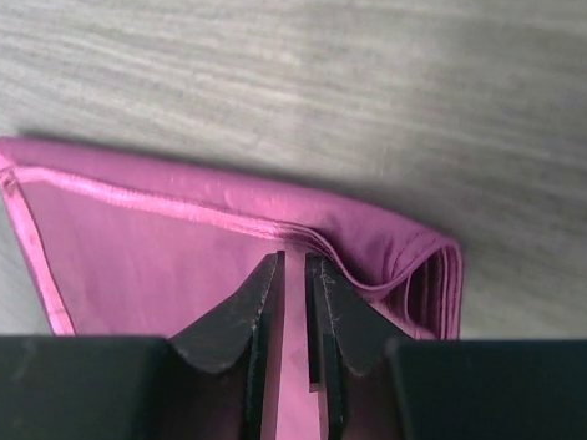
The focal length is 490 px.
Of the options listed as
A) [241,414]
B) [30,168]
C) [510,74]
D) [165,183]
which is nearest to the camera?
[241,414]

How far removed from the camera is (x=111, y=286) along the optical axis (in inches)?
9.87

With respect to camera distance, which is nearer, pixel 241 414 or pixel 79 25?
pixel 241 414

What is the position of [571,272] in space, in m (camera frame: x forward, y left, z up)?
(0.110, -0.064, -0.012)

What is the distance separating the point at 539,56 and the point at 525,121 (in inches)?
0.54

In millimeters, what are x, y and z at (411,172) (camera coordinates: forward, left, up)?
(125, -31, 12)

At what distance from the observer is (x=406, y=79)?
4.58 inches

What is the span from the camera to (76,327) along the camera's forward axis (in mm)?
290

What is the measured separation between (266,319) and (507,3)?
80 millimetres

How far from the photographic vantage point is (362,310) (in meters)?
0.097

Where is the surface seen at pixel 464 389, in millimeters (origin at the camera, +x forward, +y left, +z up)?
(32, -11, -11)

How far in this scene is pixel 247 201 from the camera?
16.1 cm

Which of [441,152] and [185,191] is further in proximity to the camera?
[185,191]

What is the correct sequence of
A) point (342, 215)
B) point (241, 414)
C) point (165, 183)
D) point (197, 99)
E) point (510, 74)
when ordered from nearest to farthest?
point (241, 414) < point (510, 74) < point (342, 215) < point (197, 99) < point (165, 183)

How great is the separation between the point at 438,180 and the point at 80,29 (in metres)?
0.154

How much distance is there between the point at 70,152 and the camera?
0.717ft

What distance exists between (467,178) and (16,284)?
0.355 metres

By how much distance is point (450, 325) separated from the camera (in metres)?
0.132

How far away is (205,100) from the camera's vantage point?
163 millimetres

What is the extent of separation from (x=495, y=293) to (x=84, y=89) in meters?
0.179

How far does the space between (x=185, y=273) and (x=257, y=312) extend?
117 mm

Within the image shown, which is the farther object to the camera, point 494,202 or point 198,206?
point 198,206

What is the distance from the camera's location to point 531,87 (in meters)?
0.100
